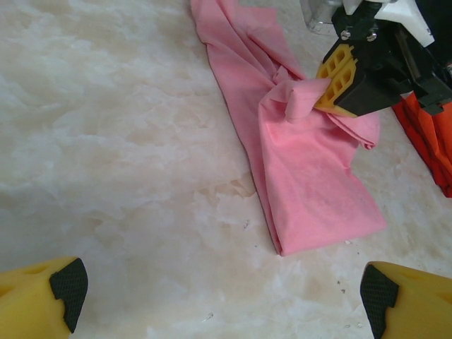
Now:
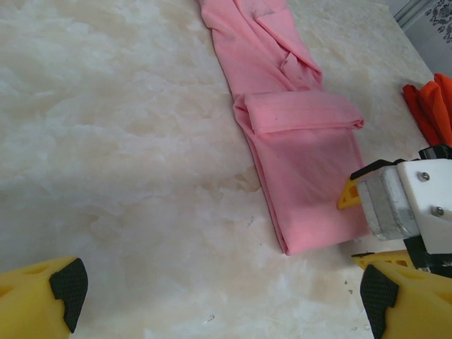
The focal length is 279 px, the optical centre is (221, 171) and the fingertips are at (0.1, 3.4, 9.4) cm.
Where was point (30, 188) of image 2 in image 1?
[38, 194]
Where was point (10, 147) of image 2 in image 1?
[19, 156]
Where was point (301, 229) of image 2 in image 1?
[296, 231]
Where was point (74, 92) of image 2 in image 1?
[78, 104]
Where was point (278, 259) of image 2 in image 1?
[273, 260]
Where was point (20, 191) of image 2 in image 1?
[28, 198]
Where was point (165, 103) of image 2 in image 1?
[164, 114]
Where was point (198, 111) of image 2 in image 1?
[194, 121]
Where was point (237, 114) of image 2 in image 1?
[232, 124]
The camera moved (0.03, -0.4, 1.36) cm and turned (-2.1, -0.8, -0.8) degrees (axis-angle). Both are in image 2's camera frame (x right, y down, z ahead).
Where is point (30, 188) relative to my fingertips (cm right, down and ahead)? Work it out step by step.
In image 1: (38, 194)
Lens distortion: small
With the camera's turn undone = (38, 194) rotated by (2.1, 0.8, 0.8) degrees = (44, 181)
Parallax in x = 44 - 30 = 14 px
Pixels from centre = 44 - 221 = -177 px
Depth = (focal length * move right - pixels from centre * move ahead) / parallax = (279 * 0.03 - (-177) * 1.36) / 14 = (8.37 - (-240.72)) / 14 = 249.09 / 14 = 17.8 cm
Right of the camera = (x - centre x) * depth / focal length = (30 - 221) * 17.8 / 279 = -12.2 cm
Down from the camera = (y - centre y) * depth / focal length = (188 - 171) * 17.8 / 279 = 1.1 cm
Offset = (right, down, depth) - fingertips = (-12.2, 1.1, 17.8) - (0.1, 3.4, 9.4) = (-12.3, -2.3, 8.4) cm
Between the fingers? no
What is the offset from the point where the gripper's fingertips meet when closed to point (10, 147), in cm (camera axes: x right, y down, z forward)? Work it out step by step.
In image 1: (19, 156)
Lens distortion: small
With the camera's turn undone = (19, 156) rotated by (2.1, 0.8, 0.8) degrees = (25, 143)
Parallax in x = 25 - 10 = 15 px
Pixels from centre = 25 - 221 = -196 px
Depth = (focal length * move right - pixels from centre * move ahead) / parallax = (279 * 0.03 - (-196) * 1.36) / 15 = (8.37 - (-266.56)) / 15 = 274.93 / 15 = 18.3 cm
Right of the camera ≈ -14.0 cm
Down from the camera ≈ -1.6 cm
Offset = (right, down, depth) - fingertips = (-14.0, -1.6, 18.3) - (0.1, 3.4, 9.4) = (-14.1, -5.0, 8.9) cm
Between the fingers? no
